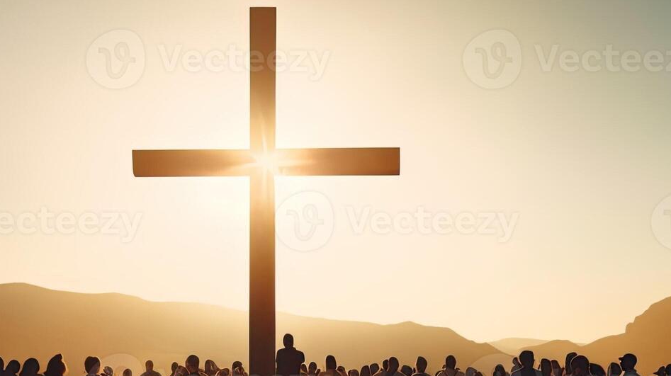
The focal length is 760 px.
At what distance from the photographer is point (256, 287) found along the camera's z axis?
11.9m

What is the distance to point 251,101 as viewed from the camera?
12.3 metres

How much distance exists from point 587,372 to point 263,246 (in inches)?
206

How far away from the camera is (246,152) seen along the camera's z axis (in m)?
12.3

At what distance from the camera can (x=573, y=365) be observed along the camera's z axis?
1210 cm

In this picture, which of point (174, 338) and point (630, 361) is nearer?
point (630, 361)

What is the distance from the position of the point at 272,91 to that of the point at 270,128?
0.59 meters

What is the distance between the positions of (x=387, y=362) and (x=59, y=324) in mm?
63098

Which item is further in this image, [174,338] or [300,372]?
[174,338]

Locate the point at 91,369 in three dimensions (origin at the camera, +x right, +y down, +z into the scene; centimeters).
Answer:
(-361, 268, 1089)

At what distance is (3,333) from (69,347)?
225 inches

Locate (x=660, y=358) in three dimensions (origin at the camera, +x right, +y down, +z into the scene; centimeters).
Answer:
(3020, 1609, 7373)

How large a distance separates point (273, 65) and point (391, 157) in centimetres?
244

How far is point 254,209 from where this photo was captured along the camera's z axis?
12.2 meters

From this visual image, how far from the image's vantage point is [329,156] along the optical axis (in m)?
12.7

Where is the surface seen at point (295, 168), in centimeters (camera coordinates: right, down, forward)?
(-68, -32, 1260)

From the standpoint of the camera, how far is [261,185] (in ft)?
40.0

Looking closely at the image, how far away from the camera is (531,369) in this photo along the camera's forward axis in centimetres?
1189

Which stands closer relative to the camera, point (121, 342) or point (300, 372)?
point (300, 372)

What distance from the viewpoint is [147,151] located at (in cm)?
1235

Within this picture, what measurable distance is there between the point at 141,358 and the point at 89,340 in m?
7.15
